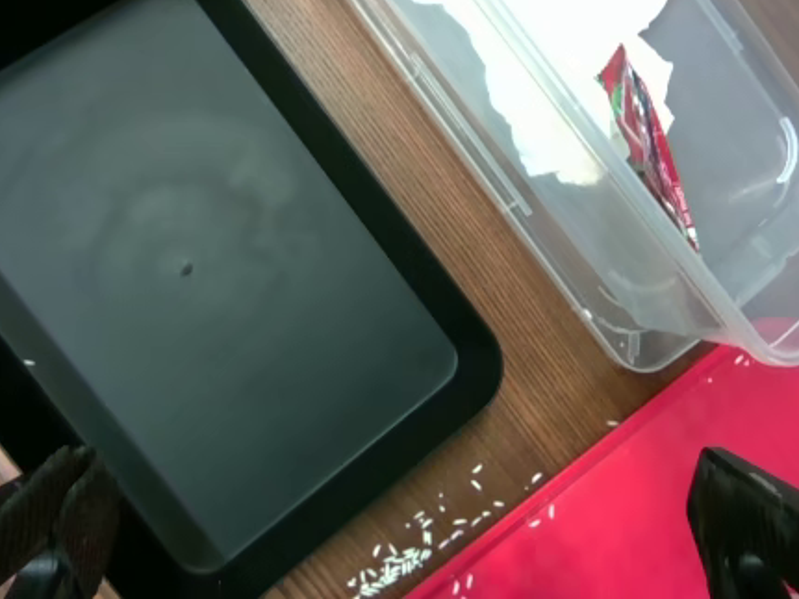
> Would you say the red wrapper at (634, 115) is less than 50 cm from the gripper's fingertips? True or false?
true
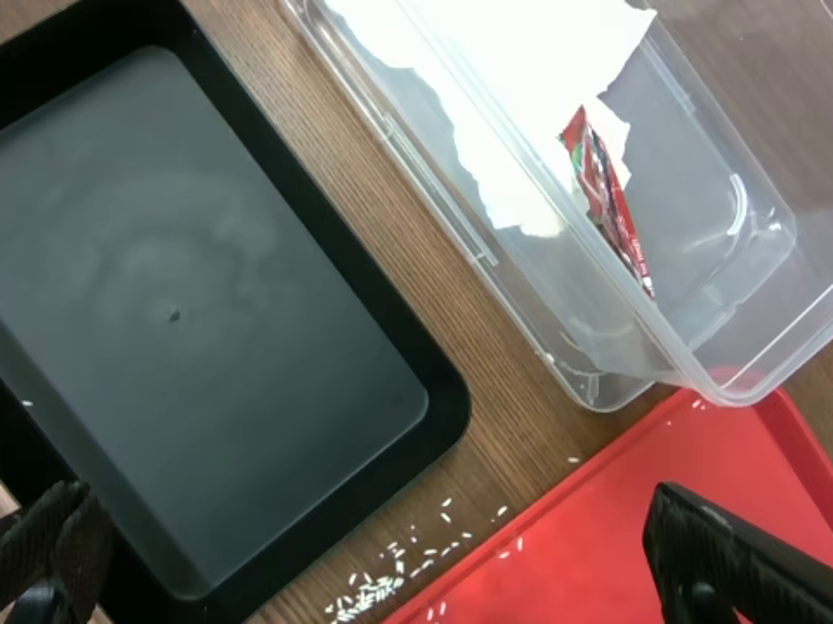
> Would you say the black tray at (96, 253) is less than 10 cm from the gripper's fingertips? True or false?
false
